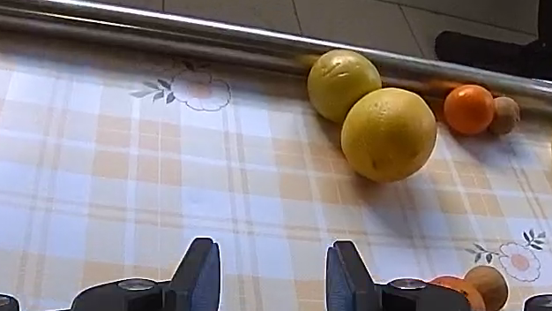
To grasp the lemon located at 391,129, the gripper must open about 2.3 inches.
